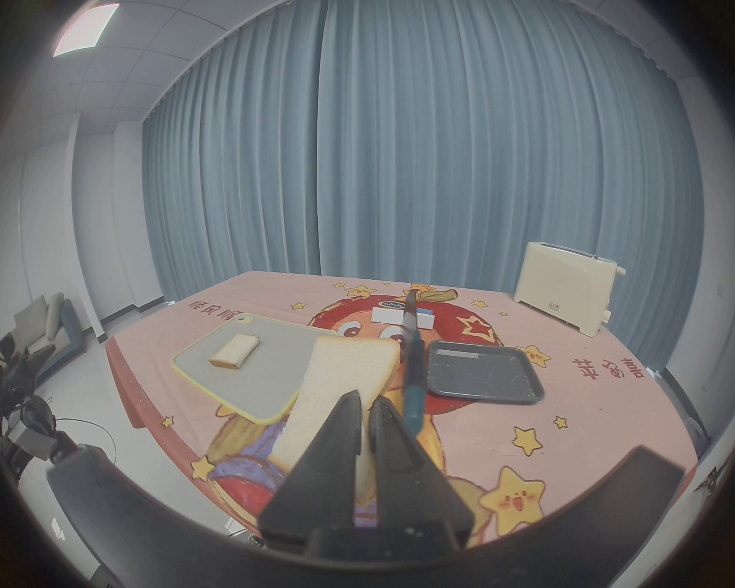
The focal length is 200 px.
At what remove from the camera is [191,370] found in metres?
0.235

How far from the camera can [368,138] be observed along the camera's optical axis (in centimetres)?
88.1

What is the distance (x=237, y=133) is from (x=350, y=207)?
3.505 ft

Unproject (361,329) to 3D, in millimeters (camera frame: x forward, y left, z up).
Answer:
(359, 11, -64)

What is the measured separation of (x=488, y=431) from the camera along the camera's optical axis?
0.165m

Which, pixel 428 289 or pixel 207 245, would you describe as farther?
pixel 207 245

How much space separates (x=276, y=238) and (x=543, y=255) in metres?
1.389

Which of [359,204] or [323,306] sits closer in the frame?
[323,306]

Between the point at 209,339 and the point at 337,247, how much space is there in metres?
0.918

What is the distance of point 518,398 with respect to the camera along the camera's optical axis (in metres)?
0.187

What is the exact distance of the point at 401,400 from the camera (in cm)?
21.4

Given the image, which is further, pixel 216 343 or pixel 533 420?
pixel 216 343

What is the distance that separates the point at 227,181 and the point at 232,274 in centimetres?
75.5

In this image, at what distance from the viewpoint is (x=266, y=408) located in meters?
0.197

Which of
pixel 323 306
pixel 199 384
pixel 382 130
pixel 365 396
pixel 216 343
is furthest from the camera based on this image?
pixel 382 130

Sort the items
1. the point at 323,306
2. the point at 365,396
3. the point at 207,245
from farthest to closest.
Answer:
the point at 207,245
the point at 323,306
the point at 365,396

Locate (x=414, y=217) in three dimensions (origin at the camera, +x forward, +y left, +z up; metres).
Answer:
(0.965, -0.240, 0.391)

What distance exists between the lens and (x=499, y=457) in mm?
136

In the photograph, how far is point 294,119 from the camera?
0.906 metres

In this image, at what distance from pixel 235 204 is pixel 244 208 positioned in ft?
0.390

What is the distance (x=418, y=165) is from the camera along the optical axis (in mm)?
860

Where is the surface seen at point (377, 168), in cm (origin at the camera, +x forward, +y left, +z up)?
(94.2, -5.4, 66.3)

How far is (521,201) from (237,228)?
184.6 centimetres
